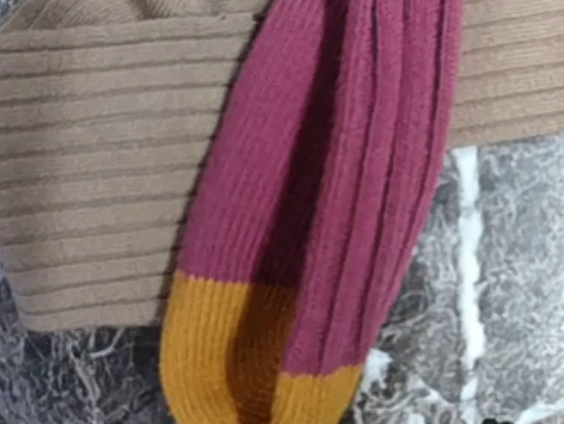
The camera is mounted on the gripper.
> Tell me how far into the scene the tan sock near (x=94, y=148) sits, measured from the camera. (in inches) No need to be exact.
roughly 5 inches
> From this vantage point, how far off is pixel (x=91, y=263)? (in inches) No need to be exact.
roughly 5 inches
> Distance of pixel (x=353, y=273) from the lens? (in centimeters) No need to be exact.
roughly 11 centimeters
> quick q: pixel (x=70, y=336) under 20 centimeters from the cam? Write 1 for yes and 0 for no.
1
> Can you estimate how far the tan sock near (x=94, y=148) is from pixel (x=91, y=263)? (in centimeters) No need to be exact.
roughly 3 centimeters
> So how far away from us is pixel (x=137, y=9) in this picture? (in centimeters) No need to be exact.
roughly 13 centimeters
